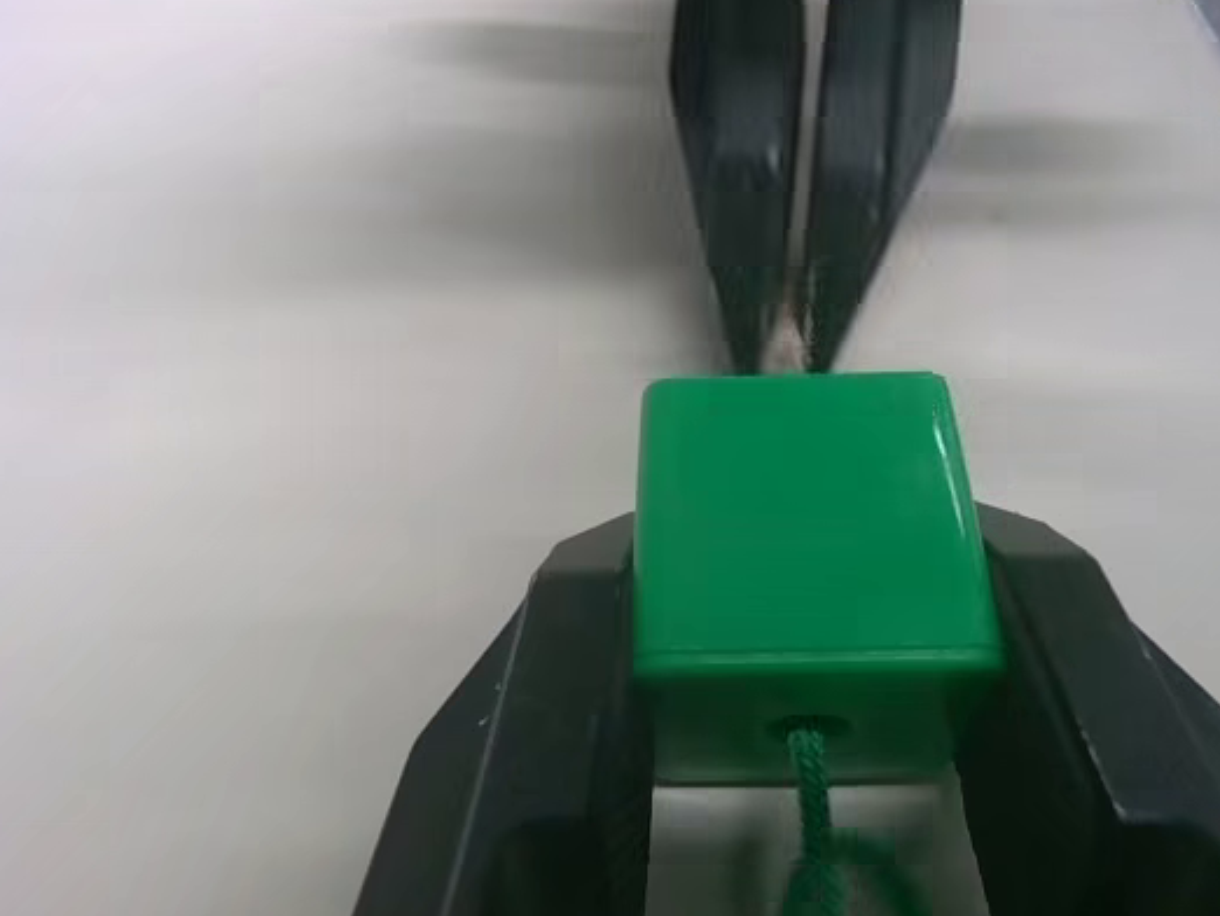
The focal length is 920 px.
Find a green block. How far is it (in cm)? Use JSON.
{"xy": [809, 545], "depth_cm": 7.4}
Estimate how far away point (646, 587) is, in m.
0.072
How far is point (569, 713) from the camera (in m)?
0.061
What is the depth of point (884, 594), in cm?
7.2
